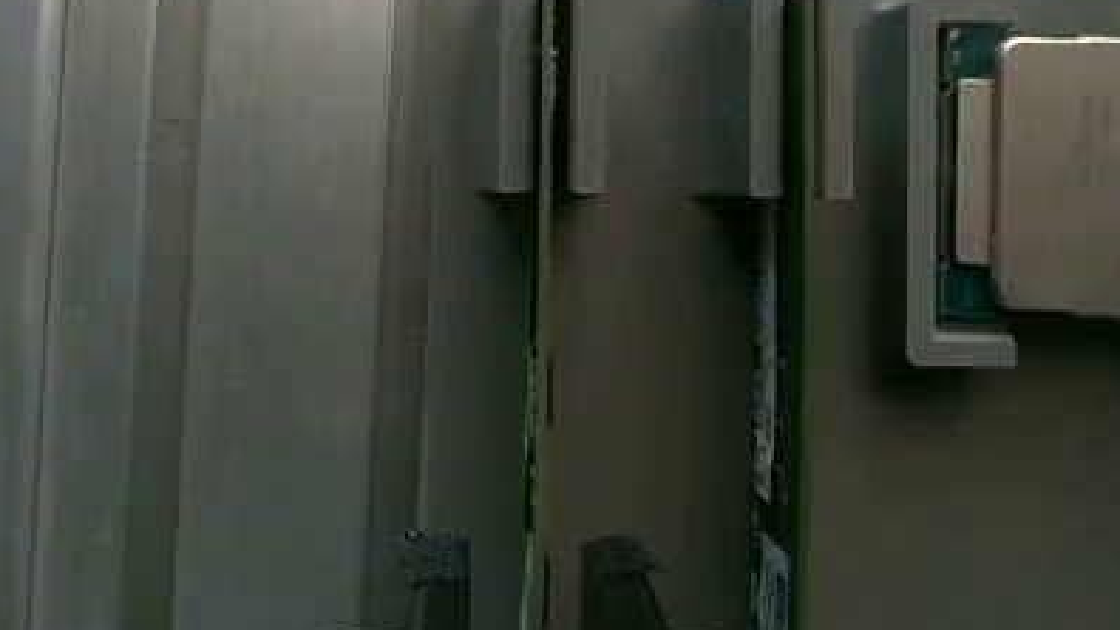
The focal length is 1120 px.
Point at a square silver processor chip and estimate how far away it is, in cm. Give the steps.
Pixel: (1112, 126)
Opposite edges: (1112, 41), (1112, 316)
Apparent span = 316 − 41 = 275 px
Actual span ≈ 4.2 cm
Depth = focal length × actual span / apparent span = 1120 × 4.2 / 275 = 17.1 cm
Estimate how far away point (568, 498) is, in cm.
18.0
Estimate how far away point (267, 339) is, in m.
0.185
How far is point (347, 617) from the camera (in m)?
0.184
